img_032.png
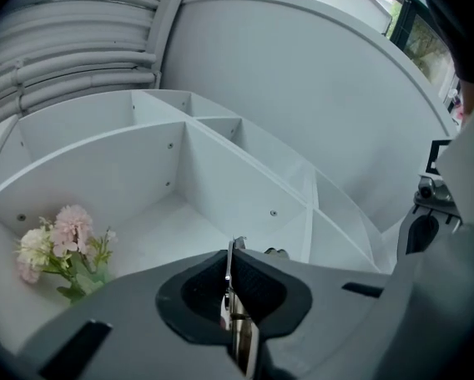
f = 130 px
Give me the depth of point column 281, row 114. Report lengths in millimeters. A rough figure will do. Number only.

698

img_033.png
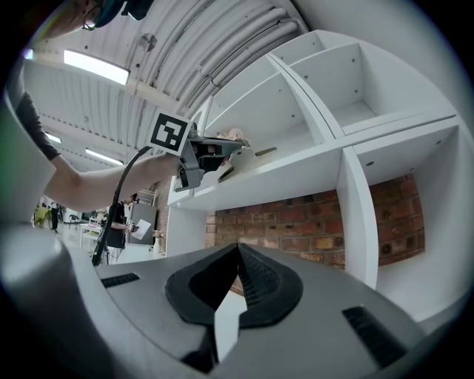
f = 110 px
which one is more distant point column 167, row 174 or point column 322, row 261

point column 322, row 261

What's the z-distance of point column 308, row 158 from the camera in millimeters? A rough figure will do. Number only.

154

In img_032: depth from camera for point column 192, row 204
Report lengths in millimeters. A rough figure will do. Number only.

382

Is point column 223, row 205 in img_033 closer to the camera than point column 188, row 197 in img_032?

no

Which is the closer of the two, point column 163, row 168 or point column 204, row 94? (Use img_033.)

point column 163, row 168

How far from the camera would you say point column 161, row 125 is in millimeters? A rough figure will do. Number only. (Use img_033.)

143

